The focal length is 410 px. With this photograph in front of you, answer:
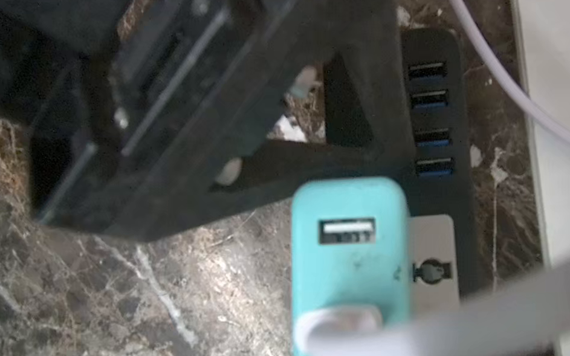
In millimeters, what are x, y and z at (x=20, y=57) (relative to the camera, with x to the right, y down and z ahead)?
(-39, -16, 76)

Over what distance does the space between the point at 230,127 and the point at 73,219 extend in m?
0.029

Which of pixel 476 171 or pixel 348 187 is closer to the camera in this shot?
pixel 348 187

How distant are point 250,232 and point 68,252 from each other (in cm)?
8.5

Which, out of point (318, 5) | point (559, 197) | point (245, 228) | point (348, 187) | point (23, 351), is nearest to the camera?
point (318, 5)

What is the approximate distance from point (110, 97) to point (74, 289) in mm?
149

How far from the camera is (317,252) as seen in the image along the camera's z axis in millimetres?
89

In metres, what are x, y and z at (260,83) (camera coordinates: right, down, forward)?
(-0.003, -0.013, 0.068)

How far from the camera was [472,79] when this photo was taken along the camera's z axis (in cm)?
15.9

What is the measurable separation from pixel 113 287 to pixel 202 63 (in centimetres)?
15.5

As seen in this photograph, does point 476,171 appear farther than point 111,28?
Yes

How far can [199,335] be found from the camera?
0.574 ft

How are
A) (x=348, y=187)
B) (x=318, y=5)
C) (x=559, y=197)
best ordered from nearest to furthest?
(x=318, y=5)
(x=348, y=187)
(x=559, y=197)

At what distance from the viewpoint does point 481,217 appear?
0.479ft

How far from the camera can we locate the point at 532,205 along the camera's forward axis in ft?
0.460

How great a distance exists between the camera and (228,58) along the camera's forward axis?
0.063 meters

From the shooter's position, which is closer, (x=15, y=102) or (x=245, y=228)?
(x=15, y=102)

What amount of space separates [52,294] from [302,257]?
155mm

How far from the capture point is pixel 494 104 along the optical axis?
0.153 metres

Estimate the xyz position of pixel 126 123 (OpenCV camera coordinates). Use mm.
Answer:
(-23, -7, 71)

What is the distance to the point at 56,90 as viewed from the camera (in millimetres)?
82

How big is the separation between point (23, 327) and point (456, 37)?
0.213 metres

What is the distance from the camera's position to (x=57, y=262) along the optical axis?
0.671ft
